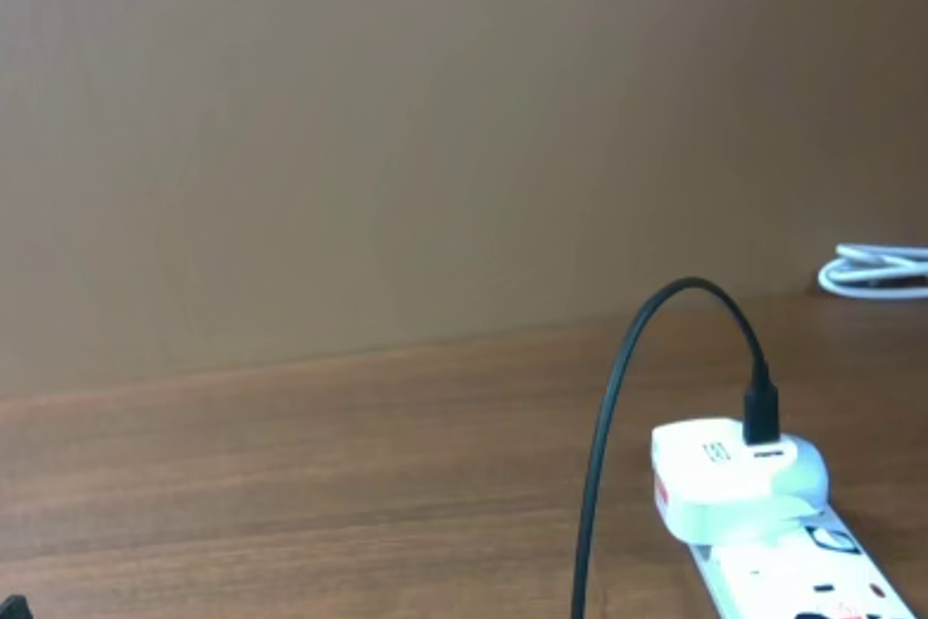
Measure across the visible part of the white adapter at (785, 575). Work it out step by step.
True size ≈ 6.9 cm
Opposite edges: (718, 610), (856, 539)
Size in pixels = √((856 − 718)² + (610 − 539)²) = 155 px
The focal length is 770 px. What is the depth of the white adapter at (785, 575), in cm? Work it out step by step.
Depth = focal length × true size ÷ size in pixels = 770 × 6.9 ÷ 155 = 34.3 cm
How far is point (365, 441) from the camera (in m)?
0.507
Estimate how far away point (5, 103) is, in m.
0.550
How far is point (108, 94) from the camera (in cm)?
54.8
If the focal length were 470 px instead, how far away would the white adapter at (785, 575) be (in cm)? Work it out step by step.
Depth = focal length × true size ÷ size in pixels = 470 × 6.9 ÷ 155 = 20.9 cm
